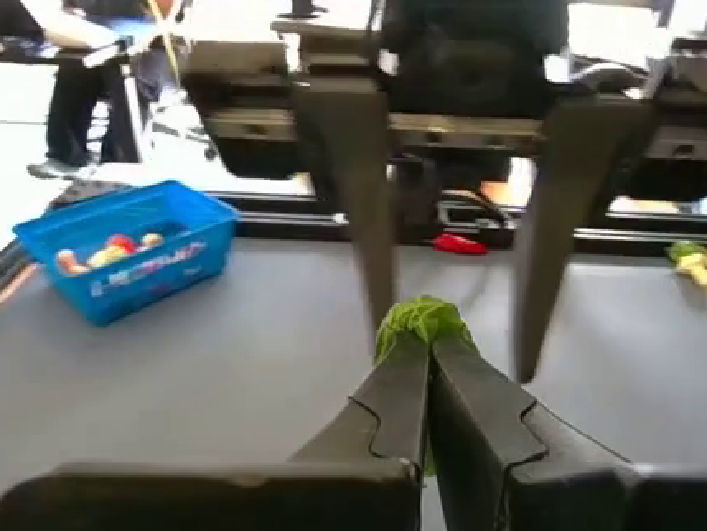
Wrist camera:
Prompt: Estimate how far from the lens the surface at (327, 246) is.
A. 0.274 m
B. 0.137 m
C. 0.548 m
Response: C

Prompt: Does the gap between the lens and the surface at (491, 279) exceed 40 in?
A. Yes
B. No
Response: B

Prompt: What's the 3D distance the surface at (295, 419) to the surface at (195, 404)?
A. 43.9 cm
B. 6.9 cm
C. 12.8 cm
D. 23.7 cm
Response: B

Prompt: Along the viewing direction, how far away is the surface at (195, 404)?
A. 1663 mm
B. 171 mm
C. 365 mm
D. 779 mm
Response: C

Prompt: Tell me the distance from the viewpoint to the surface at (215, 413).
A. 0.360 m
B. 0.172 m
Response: A

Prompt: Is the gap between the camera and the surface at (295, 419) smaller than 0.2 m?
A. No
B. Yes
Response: A

